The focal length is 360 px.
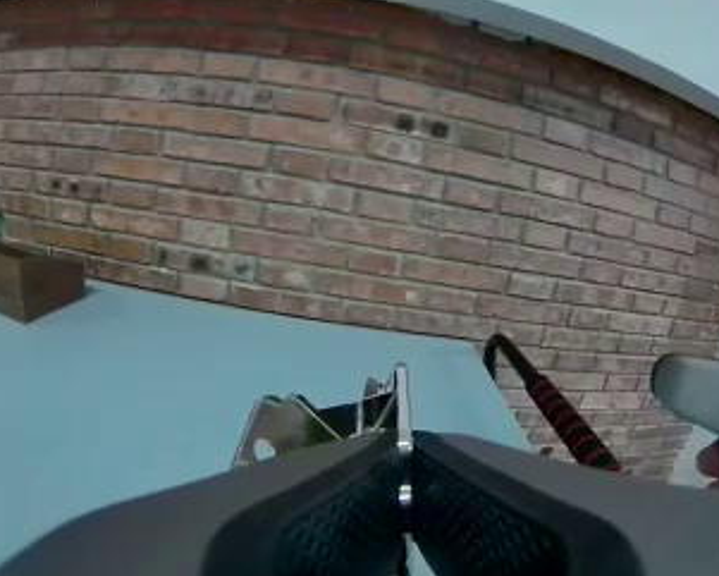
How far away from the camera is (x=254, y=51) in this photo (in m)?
0.62

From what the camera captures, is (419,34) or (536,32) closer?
(536,32)

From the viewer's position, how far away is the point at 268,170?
0.69 meters

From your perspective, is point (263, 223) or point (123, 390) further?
point (263, 223)

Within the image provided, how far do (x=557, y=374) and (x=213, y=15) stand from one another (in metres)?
1.14

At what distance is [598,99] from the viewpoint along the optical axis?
622 mm

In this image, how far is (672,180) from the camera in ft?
2.18

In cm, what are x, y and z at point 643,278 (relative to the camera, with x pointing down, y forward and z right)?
(-1.2, 74.1, 71.1)

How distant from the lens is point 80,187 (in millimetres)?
711

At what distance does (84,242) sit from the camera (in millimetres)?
747

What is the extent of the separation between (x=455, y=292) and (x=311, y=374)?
0.36 meters

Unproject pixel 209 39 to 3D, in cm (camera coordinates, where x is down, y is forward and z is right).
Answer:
(-49.7, 61.7, -32.1)

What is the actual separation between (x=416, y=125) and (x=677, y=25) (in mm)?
600

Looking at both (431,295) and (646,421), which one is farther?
(646,421)

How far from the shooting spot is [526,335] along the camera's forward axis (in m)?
0.79

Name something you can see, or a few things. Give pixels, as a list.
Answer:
- wooden box (20, 278)
- plate (292, 426)

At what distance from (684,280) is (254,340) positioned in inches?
42.08

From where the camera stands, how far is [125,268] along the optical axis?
30.03 inches
